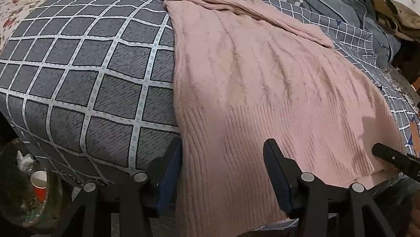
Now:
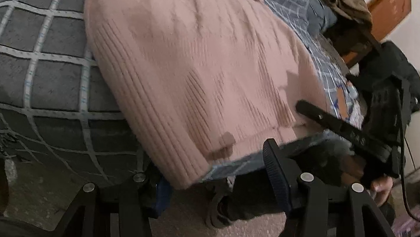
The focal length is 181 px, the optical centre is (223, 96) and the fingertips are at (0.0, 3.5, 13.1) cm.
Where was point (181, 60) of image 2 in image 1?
[277, 129]
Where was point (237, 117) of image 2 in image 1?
[325, 175]
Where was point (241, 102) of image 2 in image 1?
[329, 160]
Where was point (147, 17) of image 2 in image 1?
[242, 90]
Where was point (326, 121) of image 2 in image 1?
[399, 161]
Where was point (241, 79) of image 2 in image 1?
[328, 138]
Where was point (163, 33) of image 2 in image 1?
[258, 105]
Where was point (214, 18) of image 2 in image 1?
[299, 83]
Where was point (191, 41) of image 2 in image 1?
[283, 110]
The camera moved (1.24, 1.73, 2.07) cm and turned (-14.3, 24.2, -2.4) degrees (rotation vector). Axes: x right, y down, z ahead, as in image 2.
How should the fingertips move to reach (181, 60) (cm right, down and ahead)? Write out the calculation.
In image 1: (277, 129)
Lens distortion: too large to triangulate
Depth ≈ 13.4 cm
Right of the camera ≈ -3.3 cm
Down from the camera ≈ -2.8 cm
Offset = (right, down, depth) − fingertips = (-3.3, -2.8, 13.4) − (0.0, 3.5, 13.1) = (-3.3, -6.3, 0.3) cm
Between the fingers? no
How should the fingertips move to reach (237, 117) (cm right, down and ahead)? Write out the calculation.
In image 1: (325, 175)
Lens distortion: too large to triangulate
Depth ≈ 15.6 cm
Right of the camera = (x − centre x) × depth / focal length = (237 − 223) × 15.6 / 181 = 1.2 cm
Down from the camera = (y − centre y) × depth / focal length = (117 − 96) × 15.6 / 181 = 1.8 cm
Offset = (right, down, depth) − fingertips = (1.2, 1.8, 15.6) − (0.0, 3.5, 13.1) = (1.2, -1.7, 2.5) cm
Between the fingers? no
